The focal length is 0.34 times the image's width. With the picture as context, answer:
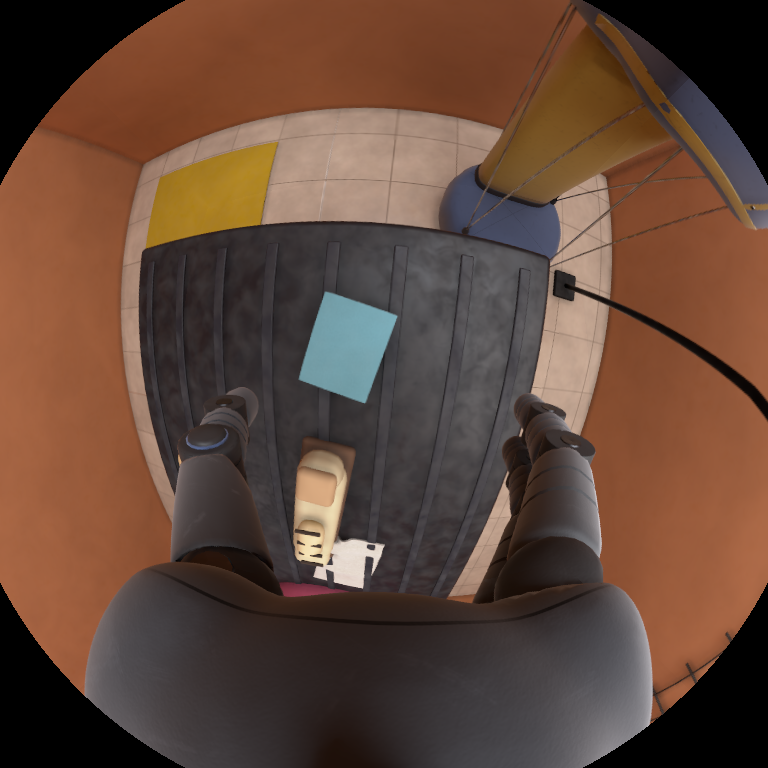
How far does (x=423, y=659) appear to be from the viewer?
16mm

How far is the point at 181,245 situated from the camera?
351mm

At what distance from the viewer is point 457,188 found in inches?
30.73

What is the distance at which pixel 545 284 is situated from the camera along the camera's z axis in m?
0.37

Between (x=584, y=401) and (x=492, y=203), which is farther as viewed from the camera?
(x=584, y=401)

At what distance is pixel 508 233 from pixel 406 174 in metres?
0.54

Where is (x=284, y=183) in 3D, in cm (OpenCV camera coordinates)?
(-47.9, -96.5, 93.0)

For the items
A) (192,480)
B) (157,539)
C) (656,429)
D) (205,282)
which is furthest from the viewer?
(157,539)

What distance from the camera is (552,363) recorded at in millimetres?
1160

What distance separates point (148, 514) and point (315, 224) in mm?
2502

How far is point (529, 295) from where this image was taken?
37.6cm

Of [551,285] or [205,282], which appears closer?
[205,282]

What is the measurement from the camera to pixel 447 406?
42.7 centimetres

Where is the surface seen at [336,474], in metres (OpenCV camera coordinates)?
(-0.074, 0.142, 0.387)

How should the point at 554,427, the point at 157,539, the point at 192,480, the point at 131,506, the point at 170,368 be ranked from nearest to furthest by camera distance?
the point at 192,480 < the point at 554,427 < the point at 170,368 < the point at 131,506 < the point at 157,539

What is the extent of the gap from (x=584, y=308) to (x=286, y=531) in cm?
160.8

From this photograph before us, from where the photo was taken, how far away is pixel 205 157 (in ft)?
2.75

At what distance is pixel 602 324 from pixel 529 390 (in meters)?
1.23

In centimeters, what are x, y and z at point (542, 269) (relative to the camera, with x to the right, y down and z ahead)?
(27.3, -19.7, 36.1)

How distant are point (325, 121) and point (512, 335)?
1421mm

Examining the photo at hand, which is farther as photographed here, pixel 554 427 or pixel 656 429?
pixel 656 429

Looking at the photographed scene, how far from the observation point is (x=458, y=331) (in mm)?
392

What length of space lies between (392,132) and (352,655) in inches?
59.09
